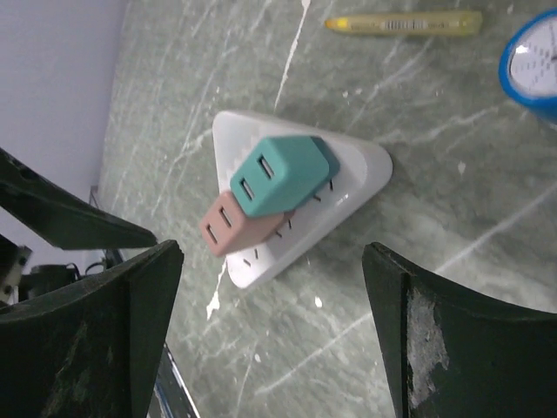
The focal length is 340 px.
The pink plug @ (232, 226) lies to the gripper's left.
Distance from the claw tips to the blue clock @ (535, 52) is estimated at 110 millimeters.
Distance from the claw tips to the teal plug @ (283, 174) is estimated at 33 millimeters.
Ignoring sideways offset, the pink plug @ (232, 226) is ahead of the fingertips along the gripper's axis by 28 millimeters.
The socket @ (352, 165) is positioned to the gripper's right.
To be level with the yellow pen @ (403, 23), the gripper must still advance 115 millimeters.
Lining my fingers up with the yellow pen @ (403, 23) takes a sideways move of 68 millimeters right.
